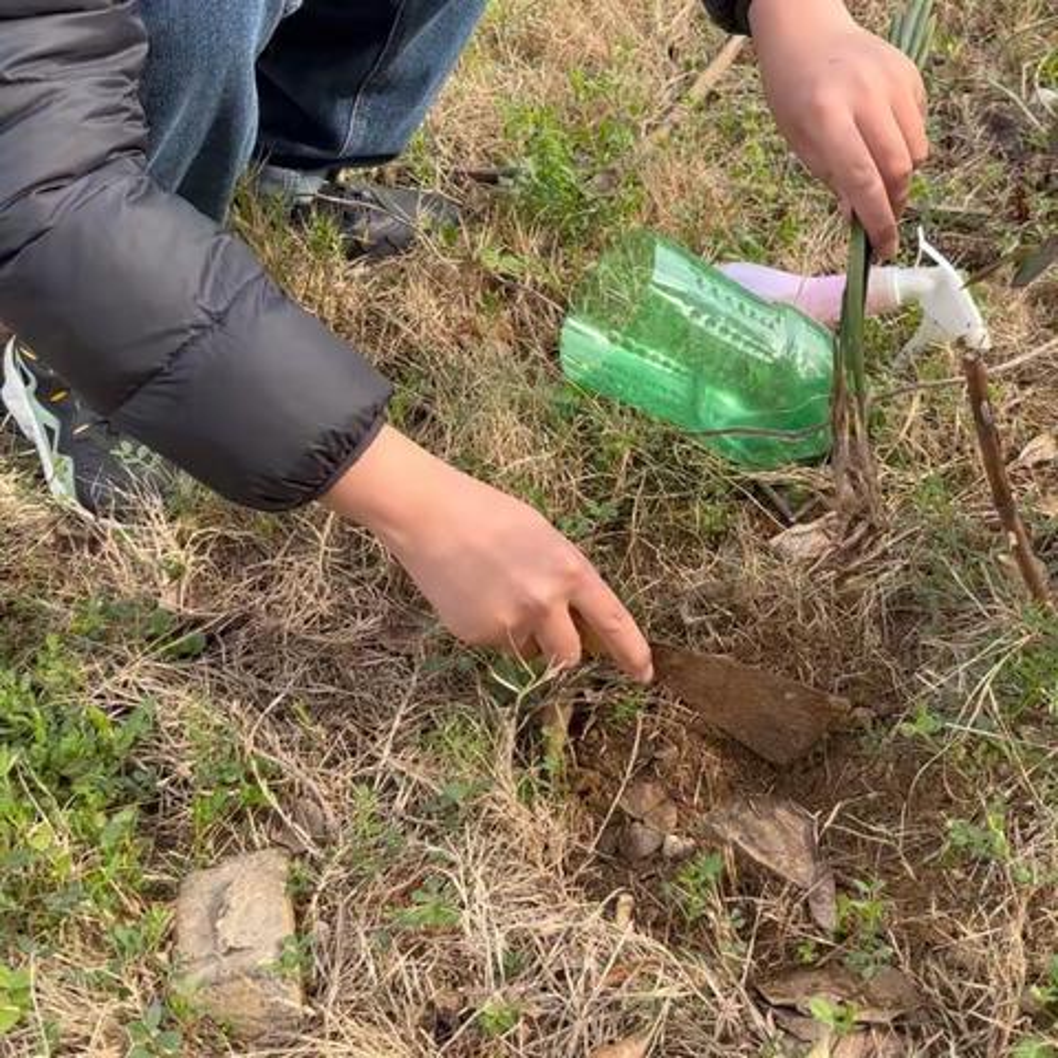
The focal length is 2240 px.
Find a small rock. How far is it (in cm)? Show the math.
Position in the image: (239, 944)
Endpoints: (228, 860), (252, 1037)
Span in the image = √((252 − 228)² + (1037 − 860)²) = 179 px
Real span ≈ 9.8 cm
Depth = focal length × real span / span in the image = 2240 × 9.8 / 179 = 122.6 cm
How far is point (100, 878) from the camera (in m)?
1.263
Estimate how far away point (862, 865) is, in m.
1.255
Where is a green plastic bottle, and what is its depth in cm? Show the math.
Position in the image: (702, 353)
Endpoints: (583, 287), (829, 424)
Span in the image = √((829 − 583)² + (424 − 287)²) = 282 px
Real span ≈ 19.0 cm
Depth = focal length × real span / span in the image = 2240 × 19.0 / 282 = 150.9 cm
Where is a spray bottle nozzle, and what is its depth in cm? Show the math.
Position in the image: (940, 303)
Endpoints: (920, 228), (977, 349)
Span in the image = √((977 − 920)² + (349 − 228)²) = 134 px
Real span ≈ 8.8 cm
Depth = focal length × real span / span in the image = 2240 × 8.8 / 134 = 147.1 cm
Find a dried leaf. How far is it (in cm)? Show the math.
Position in the image: (847, 990)
Endpoints: (757, 986), (920, 999)
Span in the image = √((920 − 757)² + (999 − 986)²) = 164 px
Real span ≈ 8.9 cm
Depth = focal length × real span / span in the image = 2240 × 8.9 / 164 = 121.6 cm
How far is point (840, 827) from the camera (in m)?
1.267
